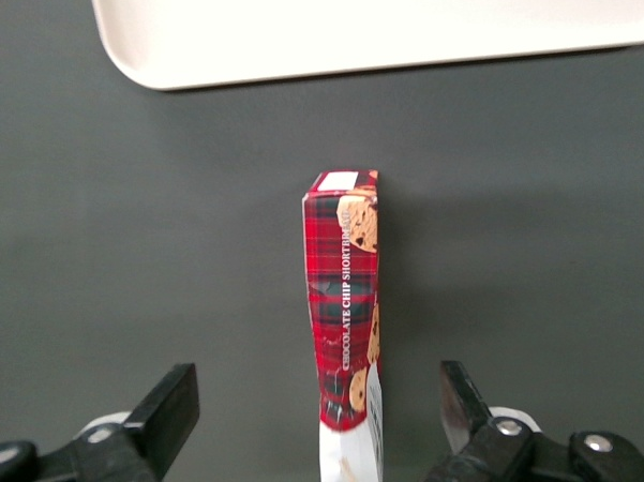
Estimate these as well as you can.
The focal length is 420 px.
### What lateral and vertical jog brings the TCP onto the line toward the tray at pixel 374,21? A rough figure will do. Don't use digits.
three centimetres right and seventeen centimetres up

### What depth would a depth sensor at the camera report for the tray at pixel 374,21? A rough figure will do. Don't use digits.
twenty-seven centimetres

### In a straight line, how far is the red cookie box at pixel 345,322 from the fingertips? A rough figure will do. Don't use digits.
five centimetres

